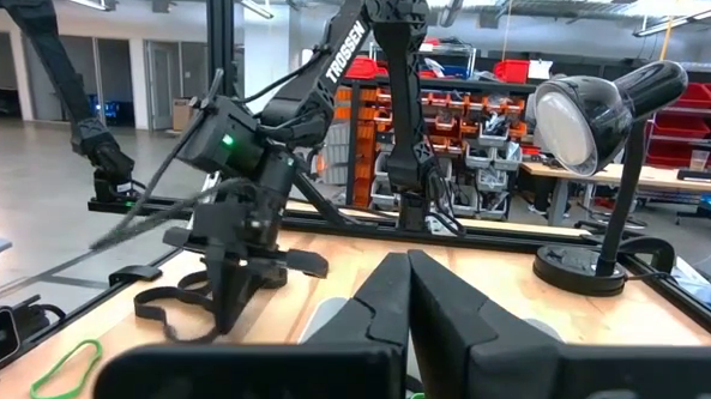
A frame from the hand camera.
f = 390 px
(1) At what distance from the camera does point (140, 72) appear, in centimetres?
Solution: approx. 500.3 cm
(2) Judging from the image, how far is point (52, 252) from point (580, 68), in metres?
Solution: approx. 5.102 m
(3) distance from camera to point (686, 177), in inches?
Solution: approx. 84.0 in
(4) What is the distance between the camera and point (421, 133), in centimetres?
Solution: approx. 65.9 cm
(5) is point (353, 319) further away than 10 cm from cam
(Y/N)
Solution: N
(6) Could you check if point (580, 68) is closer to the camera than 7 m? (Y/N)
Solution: Y
